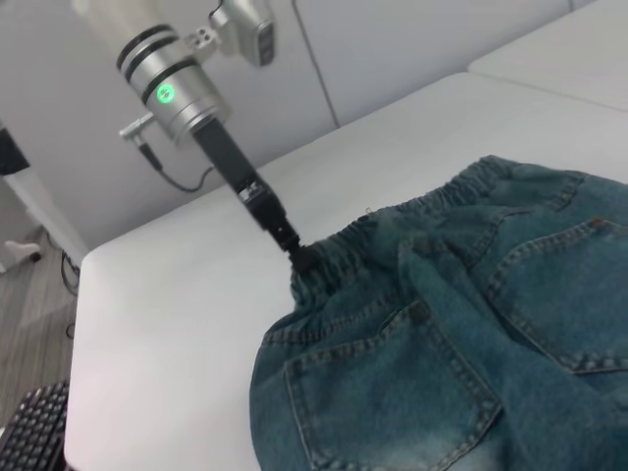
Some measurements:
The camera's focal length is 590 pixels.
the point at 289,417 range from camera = 39 cm.
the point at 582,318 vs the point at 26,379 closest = The point at 582,318.
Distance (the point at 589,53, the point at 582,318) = 50 cm.
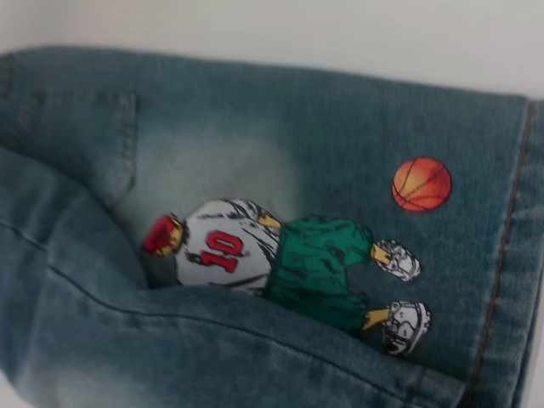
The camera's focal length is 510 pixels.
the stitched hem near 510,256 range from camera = 22 cm.
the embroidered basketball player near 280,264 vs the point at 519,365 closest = The point at 519,365.
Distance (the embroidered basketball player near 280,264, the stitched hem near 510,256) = 11 cm.
